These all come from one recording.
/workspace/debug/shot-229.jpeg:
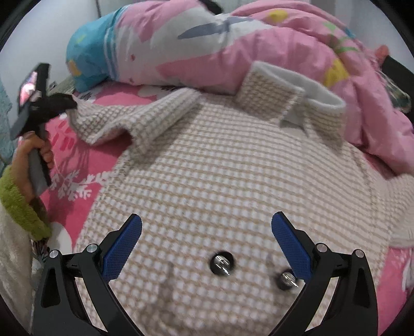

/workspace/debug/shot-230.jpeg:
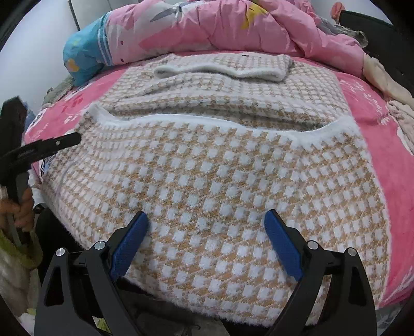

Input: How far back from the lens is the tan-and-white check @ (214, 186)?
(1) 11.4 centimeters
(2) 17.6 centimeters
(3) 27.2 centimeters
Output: 1
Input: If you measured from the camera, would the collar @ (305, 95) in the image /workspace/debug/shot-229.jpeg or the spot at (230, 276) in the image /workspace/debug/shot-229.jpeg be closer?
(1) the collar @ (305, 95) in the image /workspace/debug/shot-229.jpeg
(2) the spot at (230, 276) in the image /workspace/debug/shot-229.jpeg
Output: 2
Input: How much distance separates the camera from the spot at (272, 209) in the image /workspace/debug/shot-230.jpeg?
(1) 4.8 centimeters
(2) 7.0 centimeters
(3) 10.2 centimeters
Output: 3
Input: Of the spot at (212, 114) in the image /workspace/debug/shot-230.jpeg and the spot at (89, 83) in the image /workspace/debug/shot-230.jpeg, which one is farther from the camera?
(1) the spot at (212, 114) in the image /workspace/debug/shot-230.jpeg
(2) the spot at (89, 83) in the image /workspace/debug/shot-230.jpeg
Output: 2
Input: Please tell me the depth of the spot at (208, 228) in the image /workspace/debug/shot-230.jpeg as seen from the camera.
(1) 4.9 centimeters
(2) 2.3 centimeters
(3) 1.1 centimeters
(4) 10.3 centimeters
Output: 4
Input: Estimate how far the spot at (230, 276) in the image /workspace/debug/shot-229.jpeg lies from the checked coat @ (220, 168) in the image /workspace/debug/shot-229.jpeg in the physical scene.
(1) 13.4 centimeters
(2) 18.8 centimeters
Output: 1
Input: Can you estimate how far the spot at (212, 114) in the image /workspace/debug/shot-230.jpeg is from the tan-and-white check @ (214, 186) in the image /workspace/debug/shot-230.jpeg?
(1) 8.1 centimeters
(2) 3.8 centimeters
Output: 1
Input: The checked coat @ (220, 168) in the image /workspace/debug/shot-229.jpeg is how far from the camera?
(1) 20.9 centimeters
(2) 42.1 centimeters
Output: 1
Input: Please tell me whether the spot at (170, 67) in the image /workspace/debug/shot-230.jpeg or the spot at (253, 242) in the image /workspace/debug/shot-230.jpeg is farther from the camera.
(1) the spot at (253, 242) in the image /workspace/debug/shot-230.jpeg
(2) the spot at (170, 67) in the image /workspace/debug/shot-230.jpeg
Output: 2
